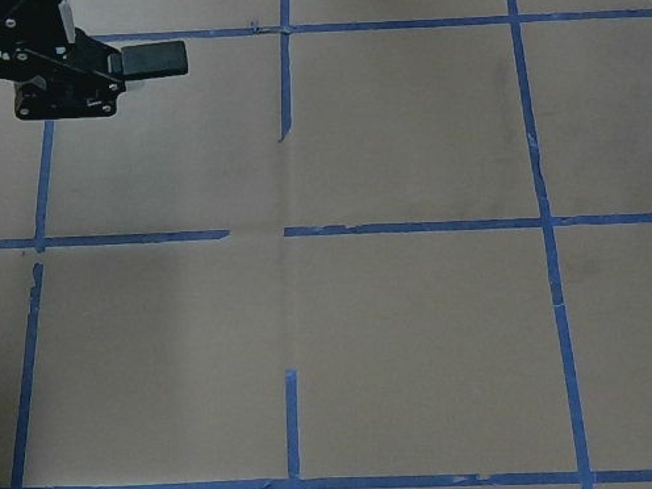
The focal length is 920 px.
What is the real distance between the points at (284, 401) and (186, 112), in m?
0.322
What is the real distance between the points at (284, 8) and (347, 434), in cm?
46.7
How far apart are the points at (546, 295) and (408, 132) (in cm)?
21.1
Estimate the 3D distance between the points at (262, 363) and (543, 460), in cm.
25.6
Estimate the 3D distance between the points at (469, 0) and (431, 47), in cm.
7.9
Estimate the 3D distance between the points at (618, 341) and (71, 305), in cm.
50.3
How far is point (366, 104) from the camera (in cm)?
94.1
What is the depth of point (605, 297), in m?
0.839
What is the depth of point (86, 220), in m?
0.903
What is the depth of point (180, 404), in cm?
82.4
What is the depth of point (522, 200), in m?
0.885
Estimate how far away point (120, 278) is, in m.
0.872
